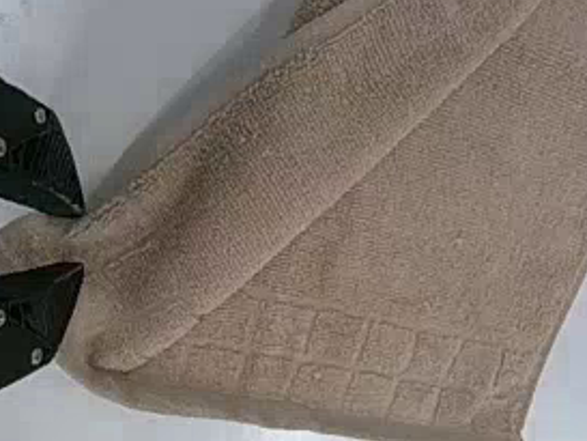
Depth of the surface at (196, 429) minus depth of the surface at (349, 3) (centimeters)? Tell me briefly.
The gap is 4.4 centimetres.
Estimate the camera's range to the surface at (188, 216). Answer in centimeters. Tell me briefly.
19.8 centimetres from the camera.
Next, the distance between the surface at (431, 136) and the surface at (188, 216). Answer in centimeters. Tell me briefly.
approx 11.9 centimetres
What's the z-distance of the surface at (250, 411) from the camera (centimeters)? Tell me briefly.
Estimated at 23.0 centimetres.
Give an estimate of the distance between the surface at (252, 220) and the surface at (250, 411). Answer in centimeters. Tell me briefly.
The distance is about 10.0 centimetres.
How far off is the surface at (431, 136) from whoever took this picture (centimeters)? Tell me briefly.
Depth: 22.7 centimetres.
